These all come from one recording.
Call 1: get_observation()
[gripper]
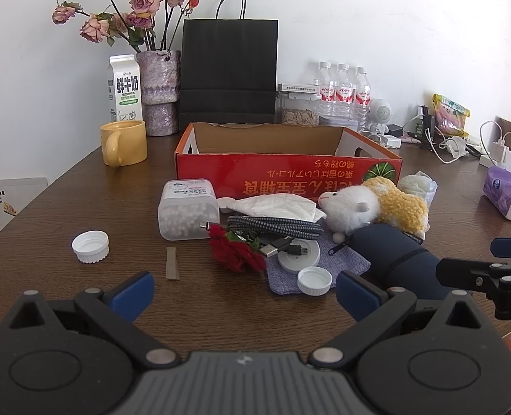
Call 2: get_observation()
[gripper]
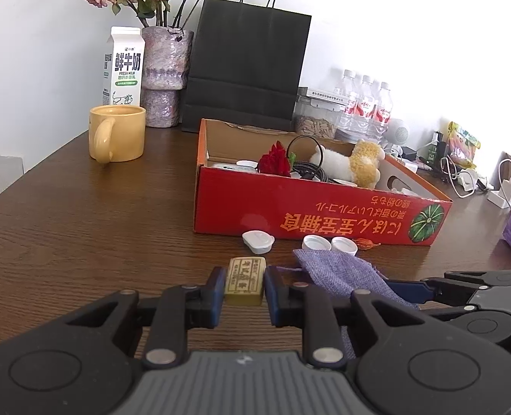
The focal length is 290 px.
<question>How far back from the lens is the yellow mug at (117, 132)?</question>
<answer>The depth is 37.8 cm.</answer>
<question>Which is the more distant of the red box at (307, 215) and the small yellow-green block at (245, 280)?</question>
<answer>I'd go with the red box.</answer>
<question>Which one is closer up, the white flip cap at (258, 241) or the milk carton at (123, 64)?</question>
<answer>The white flip cap, it seems.</answer>
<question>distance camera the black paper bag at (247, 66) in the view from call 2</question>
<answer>58.7 cm from the camera.</answer>
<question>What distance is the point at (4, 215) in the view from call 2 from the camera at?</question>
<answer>22.4 cm, roughly.</answer>
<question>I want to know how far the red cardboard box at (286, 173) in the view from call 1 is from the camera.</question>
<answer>The camera is 37.1 cm from the red cardboard box at (286, 173) in the view from call 1.</answer>
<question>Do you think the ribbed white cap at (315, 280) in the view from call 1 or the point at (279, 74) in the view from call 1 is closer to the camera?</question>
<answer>The nearer one is the ribbed white cap at (315, 280) in the view from call 1.</answer>
